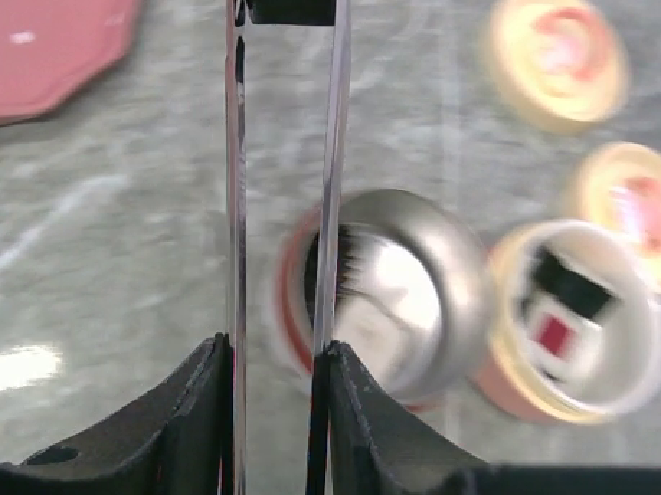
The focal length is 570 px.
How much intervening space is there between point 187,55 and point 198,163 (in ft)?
0.227

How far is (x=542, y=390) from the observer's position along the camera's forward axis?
0.963ft

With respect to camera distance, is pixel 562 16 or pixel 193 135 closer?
pixel 193 135

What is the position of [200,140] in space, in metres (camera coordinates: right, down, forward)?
(-0.074, -0.061, 0.322)

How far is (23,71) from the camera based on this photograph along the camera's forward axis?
28.6 centimetres

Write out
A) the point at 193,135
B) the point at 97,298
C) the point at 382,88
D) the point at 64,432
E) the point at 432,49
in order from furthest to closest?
the point at 432,49 > the point at 382,88 > the point at 193,135 > the point at 97,298 > the point at 64,432

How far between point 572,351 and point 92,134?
29.2 cm

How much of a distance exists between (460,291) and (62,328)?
0.684ft

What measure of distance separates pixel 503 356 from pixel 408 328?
0.177 feet

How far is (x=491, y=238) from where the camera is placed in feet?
1.237

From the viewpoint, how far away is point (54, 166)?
28.7 cm

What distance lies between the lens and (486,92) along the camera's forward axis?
41.5 cm

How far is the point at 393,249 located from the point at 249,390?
0.115 m

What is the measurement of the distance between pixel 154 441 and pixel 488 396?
0.925ft

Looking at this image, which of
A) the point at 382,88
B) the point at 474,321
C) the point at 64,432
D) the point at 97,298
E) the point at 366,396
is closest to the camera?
the point at 366,396

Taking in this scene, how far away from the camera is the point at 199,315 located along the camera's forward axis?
11.45 inches

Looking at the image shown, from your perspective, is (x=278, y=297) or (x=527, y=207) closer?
(x=278, y=297)

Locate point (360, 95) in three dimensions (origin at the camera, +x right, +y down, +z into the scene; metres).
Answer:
(0.019, -0.098, 0.373)

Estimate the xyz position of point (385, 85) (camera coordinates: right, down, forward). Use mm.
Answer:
(36, -107, 383)

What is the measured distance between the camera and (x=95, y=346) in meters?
0.268

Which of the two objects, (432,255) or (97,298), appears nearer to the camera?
(97,298)

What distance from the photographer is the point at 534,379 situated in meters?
0.292

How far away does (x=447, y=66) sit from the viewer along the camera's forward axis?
40.9cm
